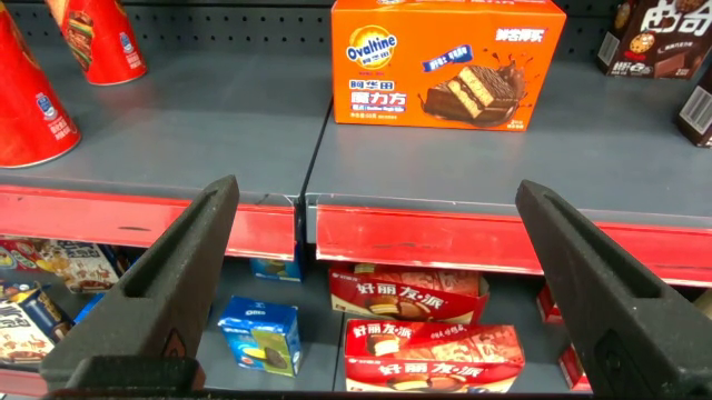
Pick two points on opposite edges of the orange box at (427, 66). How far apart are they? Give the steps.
Physical span ≈ 16.7 cm
Opposite edges: (332, 66), (550, 66)
Span in the image = 550 - 332 = 218 px
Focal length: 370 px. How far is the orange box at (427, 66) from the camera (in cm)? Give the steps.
Depth = focal length * physical span / span in the image = 370 * 16.7 / 218 = 28.3 cm
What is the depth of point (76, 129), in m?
0.313
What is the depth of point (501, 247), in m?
0.249
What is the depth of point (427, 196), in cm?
25.3
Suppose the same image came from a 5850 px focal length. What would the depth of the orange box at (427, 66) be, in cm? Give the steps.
Depth = focal length * physical span / span in the image = 5850 * 16.7 / 218 = 448.1 cm
